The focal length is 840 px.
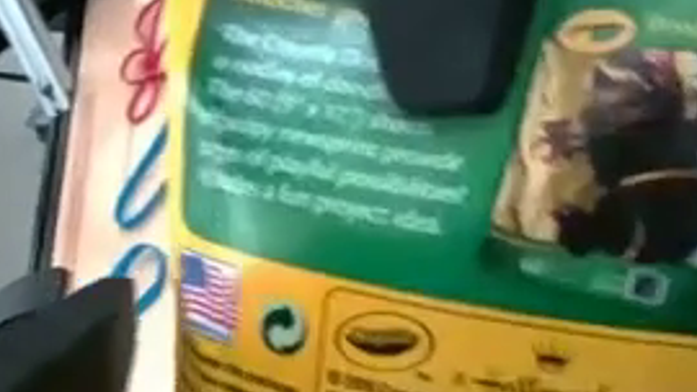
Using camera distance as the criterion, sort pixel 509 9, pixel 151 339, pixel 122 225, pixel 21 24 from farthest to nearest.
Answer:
pixel 21 24 > pixel 122 225 > pixel 151 339 > pixel 509 9

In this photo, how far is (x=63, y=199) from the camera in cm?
50.9

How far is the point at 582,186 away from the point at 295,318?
1.18 inches

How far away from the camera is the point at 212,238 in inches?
3.39

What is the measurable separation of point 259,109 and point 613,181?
1.34 inches

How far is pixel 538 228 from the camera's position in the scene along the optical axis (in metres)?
0.07

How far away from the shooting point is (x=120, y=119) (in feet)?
1.69

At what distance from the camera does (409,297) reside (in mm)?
78

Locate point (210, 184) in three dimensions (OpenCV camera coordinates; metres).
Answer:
(-0.014, -0.001, 0.086)

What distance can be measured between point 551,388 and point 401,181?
0.02 meters

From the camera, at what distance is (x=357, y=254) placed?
3.13 inches

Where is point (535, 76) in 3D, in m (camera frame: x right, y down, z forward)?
(0.017, -0.011, 0.074)

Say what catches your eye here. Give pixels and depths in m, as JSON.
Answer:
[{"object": "flat yellow card packet", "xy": [504, 217], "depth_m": 0.075}]

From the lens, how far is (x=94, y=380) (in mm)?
91

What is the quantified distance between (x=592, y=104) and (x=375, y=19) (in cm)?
2.1

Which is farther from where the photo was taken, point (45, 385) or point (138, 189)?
point (138, 189)

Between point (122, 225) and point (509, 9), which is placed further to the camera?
point (122, 225)

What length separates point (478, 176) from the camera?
2.99 inches
